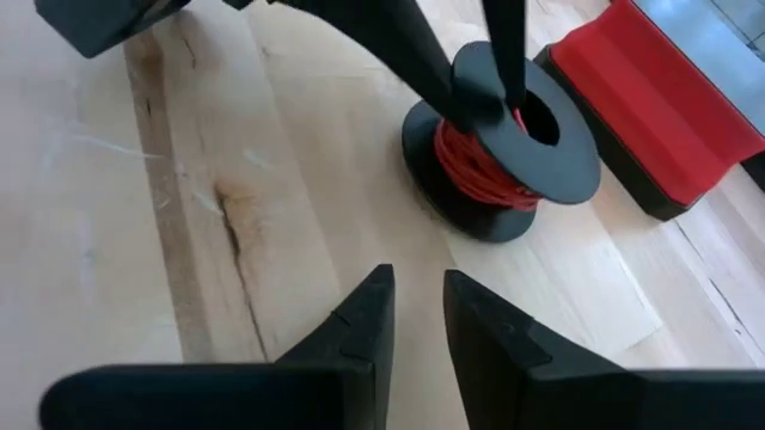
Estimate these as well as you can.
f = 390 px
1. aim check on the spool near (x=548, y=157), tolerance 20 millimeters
No.
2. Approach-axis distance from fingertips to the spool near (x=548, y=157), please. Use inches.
1.3 inches.
